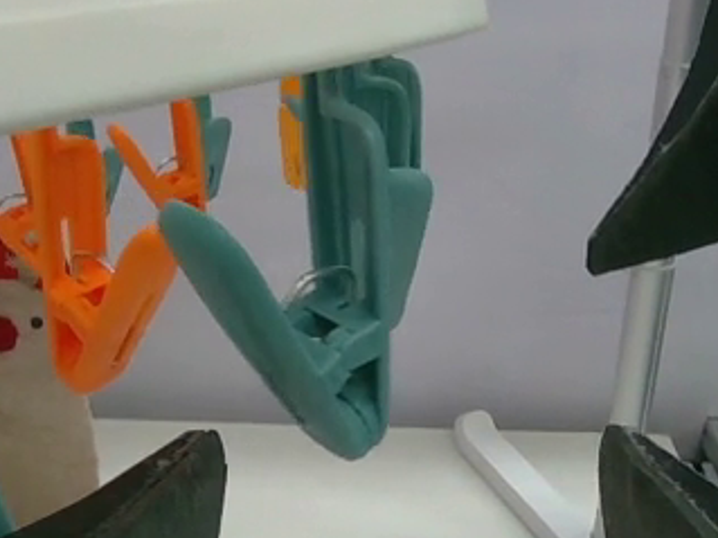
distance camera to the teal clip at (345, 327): 13.5 centimeters.
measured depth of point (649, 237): 30.5 centimeters.
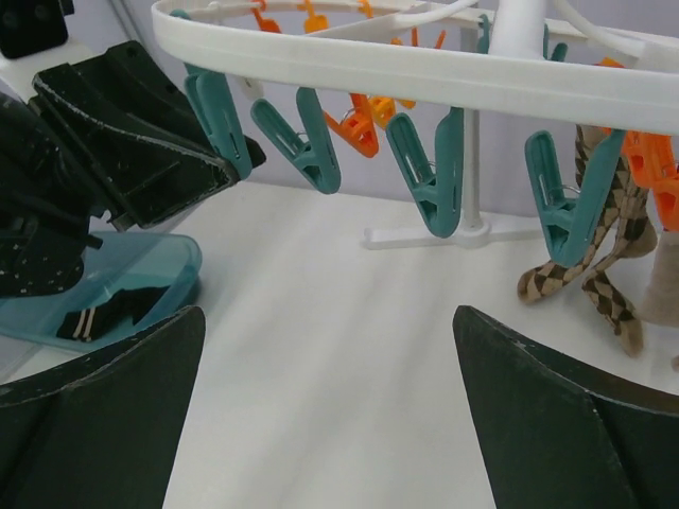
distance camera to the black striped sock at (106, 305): 74.0 centimeters.
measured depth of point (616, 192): 44.7 centimeters.
